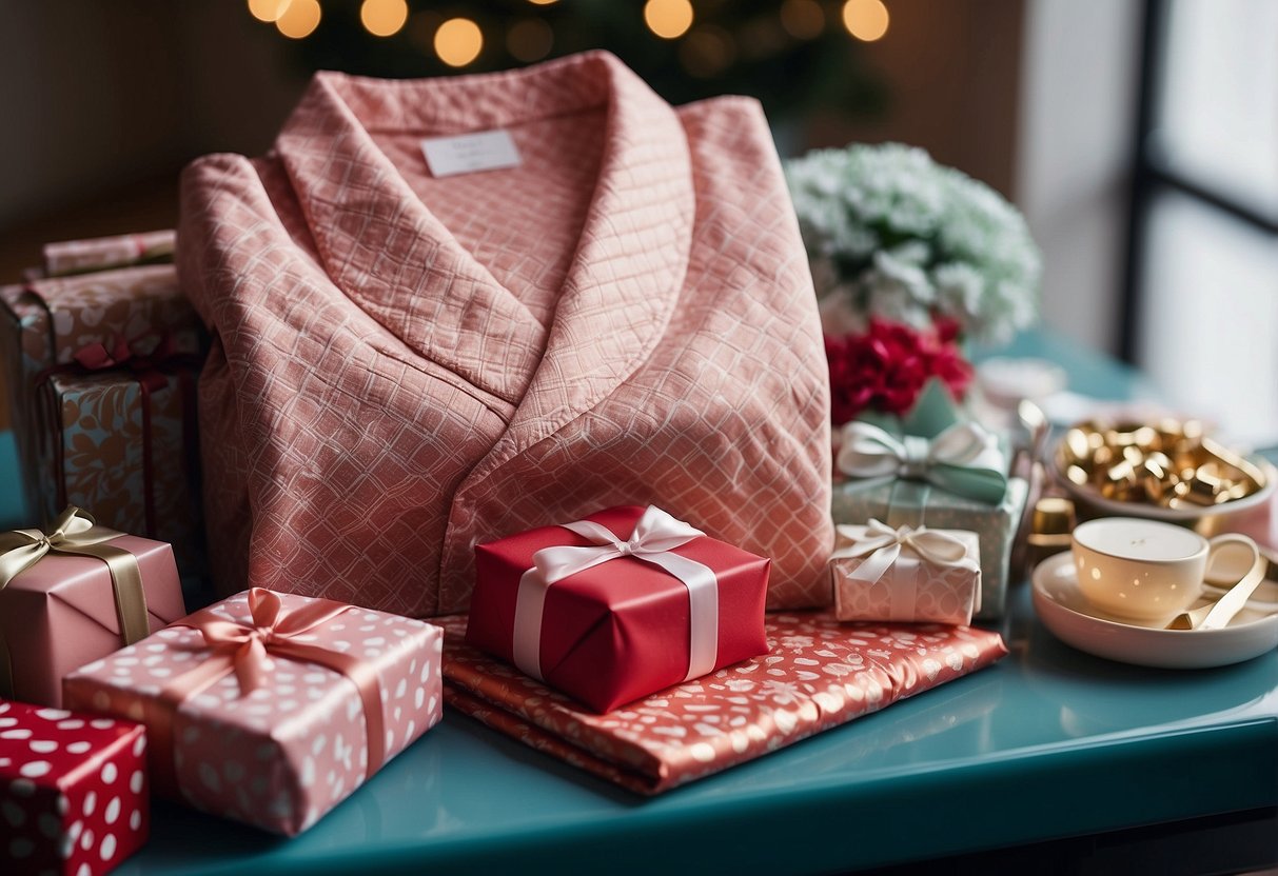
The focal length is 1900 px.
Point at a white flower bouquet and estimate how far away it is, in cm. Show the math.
Pixel: (911, 243)
Edges: (786, 176), (1037, 301)
Apparent size = √((1037 - 786)² + (301 - 176)²) = 280 px
Physical size ≈ 18.5 cm
Distance = focal length × physical size / apparent size = 1900 × 18.5 / 280 = 125.5 cm
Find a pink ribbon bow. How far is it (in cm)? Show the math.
Pixel: (257, 664)
Edges: (160, 692), (372, 667)
Apparent size = √((372 - 160)² + (692 - 667)²) = 213 px
Physical size ≈ 9.6 cm
Distance = focal length × physical size / apparent size = 1900 × 9.6 / 213 = 85.6 cm
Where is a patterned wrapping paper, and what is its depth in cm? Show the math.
Pixel: (722, 700)
Edges: (450, 703), (1006, 650)
Apparent size = √((1006 - 450)² + (703 - 650)²) = 559 px
Physical size ≈ 26.5 cm
Distance = focal length × physical size / apparent size = 1900 × 26.5 / 559 = 90.1 cm
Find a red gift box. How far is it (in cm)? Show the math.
Pixel: (617, 603)
Edges: (472, 605), (763, 603)
Apparent size = √((763 - 472)² + (605 - 603)²) = 291 px
Physical size ≈ 13.8 cm
Distance = focal length × physical size / apparent size = 1900 × 13.8 / 291 = 90.1 cm
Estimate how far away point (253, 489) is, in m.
0.943
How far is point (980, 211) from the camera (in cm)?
127.5
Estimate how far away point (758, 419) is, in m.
0.983
